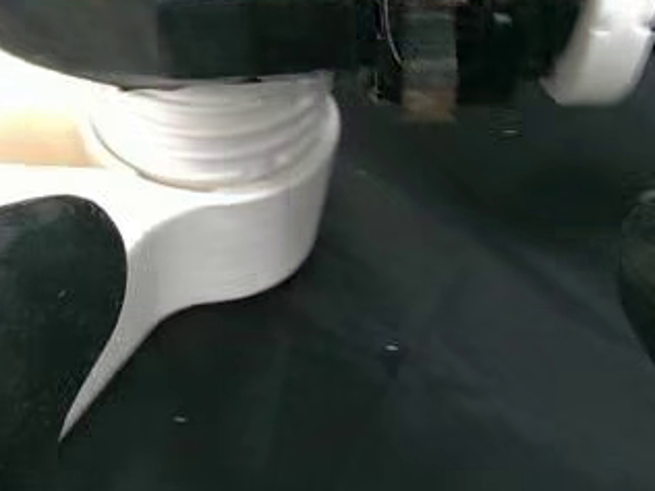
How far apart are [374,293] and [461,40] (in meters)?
0.092

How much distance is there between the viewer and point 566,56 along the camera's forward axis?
0.136 m

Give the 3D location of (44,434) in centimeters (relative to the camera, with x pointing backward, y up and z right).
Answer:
(-7.6, -1.7, -2.5)

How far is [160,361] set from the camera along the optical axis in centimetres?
19.3

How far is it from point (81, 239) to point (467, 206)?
0.159 m

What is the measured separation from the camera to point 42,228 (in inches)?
3.22

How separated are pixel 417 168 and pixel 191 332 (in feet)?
0.265

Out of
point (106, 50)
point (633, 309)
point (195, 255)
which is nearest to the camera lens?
point (633, 309)

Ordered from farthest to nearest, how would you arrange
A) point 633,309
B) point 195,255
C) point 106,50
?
point 195,255
point 106,50
point 633,309

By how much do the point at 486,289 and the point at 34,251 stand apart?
0.507 ft

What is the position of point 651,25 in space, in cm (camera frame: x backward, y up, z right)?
(-12.8, 3.4, 5.0)

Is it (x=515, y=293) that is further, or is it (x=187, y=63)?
(x=515, y=293)

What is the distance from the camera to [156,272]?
0.605ft

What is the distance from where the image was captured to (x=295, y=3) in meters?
0.122

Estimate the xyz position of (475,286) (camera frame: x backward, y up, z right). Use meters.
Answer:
(-0.217, -0.010, 0.037)

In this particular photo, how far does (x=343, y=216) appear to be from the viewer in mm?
225

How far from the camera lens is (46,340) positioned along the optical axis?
0.251 ft

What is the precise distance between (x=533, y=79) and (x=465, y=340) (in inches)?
3.19

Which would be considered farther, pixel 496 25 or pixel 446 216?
pixel 446 216

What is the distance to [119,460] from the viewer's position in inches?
7.03

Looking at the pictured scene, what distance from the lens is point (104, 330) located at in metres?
0.095

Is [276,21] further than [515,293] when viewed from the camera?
No
